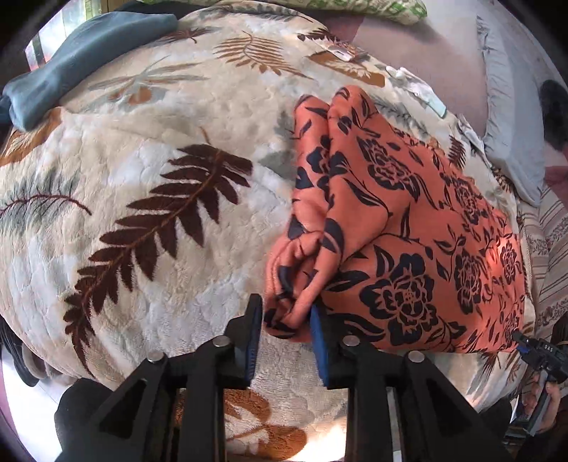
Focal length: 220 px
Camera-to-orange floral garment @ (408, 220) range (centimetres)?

15.9

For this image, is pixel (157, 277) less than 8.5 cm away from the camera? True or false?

False.

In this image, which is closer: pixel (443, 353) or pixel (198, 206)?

pixel (198, 206)

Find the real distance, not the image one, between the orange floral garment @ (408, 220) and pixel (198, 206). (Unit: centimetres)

16.4

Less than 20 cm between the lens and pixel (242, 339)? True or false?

True.

